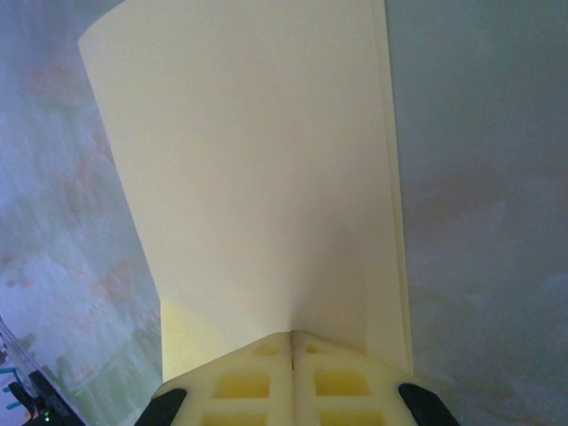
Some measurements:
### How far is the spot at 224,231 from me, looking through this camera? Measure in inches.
3.9

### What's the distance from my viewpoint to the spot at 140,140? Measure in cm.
11.3

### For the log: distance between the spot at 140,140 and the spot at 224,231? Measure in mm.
44

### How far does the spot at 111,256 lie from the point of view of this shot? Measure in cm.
16.1

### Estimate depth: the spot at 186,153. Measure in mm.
100

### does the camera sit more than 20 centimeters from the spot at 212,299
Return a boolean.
False

